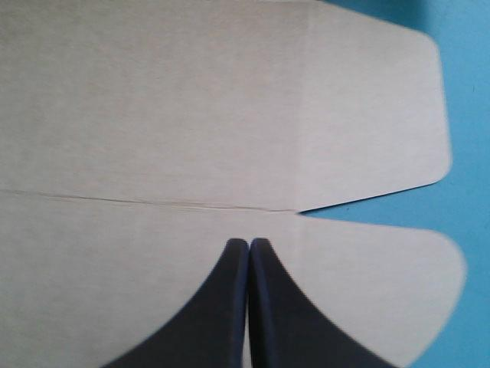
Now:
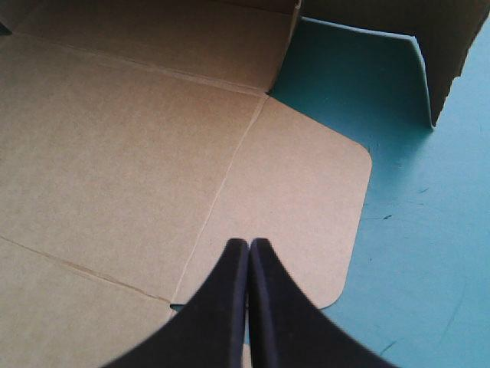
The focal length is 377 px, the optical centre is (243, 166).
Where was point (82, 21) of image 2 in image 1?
out of view
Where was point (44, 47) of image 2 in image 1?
out of view
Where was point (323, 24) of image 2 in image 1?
out of view
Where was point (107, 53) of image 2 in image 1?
out of view
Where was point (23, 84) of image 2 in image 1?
out of view
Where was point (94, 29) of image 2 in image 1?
out of view
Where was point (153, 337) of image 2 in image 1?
on the gripper
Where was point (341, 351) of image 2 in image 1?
on the gripper
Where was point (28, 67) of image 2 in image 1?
out of view
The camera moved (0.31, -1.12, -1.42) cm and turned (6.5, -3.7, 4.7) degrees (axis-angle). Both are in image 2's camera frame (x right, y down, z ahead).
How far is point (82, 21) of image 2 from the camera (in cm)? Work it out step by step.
Same point in image 1: out of view, so can't triangulate
Estimated depth: about 38.2 cm
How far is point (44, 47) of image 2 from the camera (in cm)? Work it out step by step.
Same point in image 1: out of view, so can't triangulate
Estimated depth: about 36.8 cm
